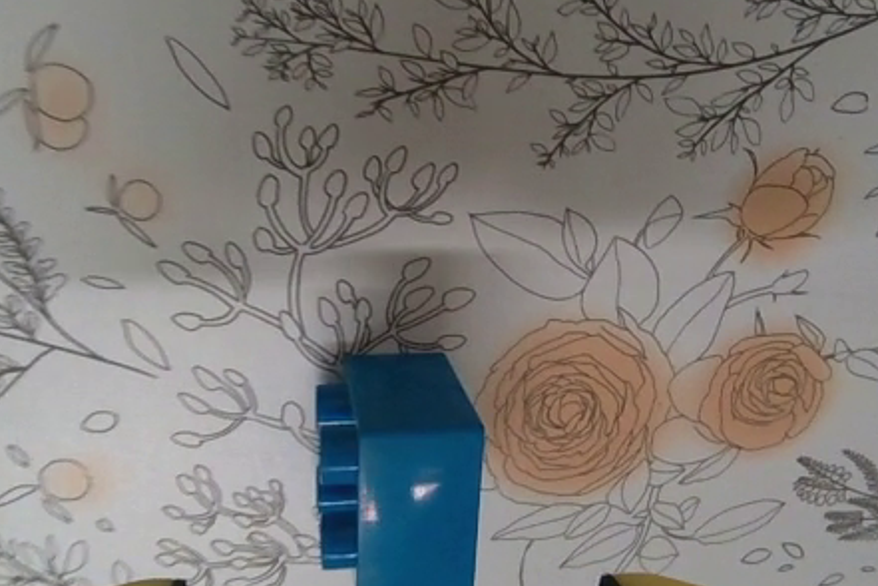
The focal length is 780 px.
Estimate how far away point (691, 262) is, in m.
0.15
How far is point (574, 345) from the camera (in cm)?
14.9
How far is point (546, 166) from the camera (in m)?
0.14
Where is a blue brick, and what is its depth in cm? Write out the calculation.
Location: (403, 477)
Edges: (319, 479), (480, 479)
Apparent span = 480 - 319 = 161 px
Physical span ≈ 2.6 cm
Depth = focal length · physical span / apparent span = 780 · 2.6 / 161 = 12.6 cm
